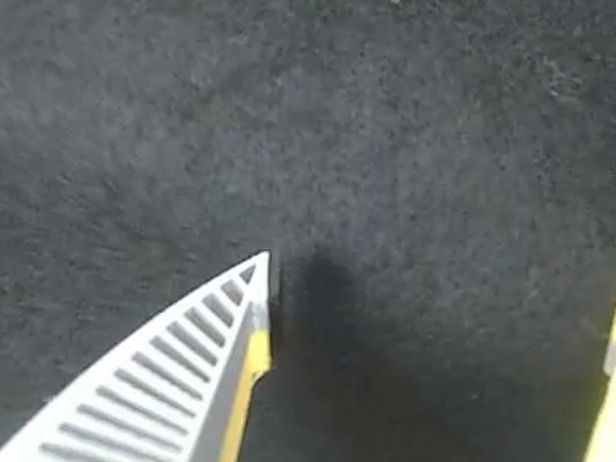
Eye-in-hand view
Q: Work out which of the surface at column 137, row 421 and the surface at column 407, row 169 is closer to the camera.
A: the surface at column 137, row 421
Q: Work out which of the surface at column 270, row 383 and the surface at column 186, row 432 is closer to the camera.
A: the surface at column 186, row 432
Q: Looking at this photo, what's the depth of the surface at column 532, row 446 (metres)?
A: approx. 0.164 metres
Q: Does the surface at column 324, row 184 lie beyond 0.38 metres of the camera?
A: no
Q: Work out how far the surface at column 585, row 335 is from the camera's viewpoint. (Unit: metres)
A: approx. 0.165 metres
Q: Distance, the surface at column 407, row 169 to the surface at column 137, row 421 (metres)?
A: approx. 0.091 metres
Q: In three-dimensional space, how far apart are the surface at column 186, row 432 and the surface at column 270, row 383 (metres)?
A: approx. 0.069 metres
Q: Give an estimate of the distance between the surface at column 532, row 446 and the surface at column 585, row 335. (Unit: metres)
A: approx. 0.027 metres
